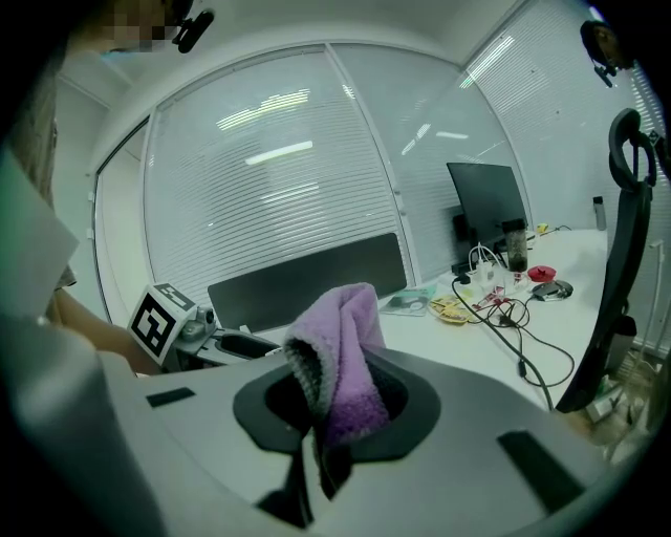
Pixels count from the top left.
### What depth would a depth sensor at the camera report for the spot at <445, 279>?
~585 mm

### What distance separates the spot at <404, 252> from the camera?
~657 mm

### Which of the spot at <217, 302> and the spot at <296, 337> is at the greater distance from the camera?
The spot at <217, 302>

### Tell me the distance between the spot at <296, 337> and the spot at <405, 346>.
~354 mm

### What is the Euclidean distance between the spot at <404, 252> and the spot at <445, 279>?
~207 mm

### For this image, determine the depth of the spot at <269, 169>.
~584 mm

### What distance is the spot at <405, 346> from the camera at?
~330 mm

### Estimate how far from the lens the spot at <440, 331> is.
~329 mm

